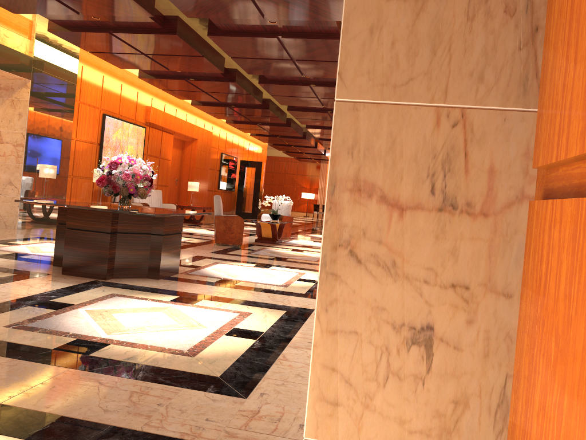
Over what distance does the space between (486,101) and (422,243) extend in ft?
0.85

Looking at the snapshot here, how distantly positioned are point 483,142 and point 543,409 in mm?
415

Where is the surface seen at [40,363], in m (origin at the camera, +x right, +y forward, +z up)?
(-1.37, 2.76, -0.89)

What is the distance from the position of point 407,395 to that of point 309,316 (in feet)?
12.1

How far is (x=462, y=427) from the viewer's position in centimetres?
84

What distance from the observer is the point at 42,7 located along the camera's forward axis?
6829 mm

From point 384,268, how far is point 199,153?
55.1ft

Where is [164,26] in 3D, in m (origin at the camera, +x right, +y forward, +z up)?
(-1.91, 7.56, 2.58)

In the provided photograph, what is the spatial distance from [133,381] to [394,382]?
83.2 inches

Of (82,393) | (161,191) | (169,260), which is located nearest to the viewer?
(82,393)

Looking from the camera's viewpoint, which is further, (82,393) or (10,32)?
(10,32)

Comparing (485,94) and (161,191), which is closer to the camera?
(485,94)

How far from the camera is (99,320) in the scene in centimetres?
372

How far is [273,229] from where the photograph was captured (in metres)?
11.1

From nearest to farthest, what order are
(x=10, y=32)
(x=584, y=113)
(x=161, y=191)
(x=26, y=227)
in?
(x=584, y=113), (x=10, y=32), (x=26, y=227), (x=161, y=191)

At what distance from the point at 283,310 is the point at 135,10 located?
4451 millimetres

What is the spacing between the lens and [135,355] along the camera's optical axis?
9.93ft

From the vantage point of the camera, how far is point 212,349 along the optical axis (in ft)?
10.8

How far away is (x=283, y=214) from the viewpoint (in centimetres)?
1302

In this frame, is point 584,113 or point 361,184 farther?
point 361,184

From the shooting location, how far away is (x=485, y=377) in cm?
84

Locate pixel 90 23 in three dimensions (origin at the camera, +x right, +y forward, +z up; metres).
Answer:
(-3.06, 7.67, 2.66)

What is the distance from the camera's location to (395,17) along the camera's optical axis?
0.87 m
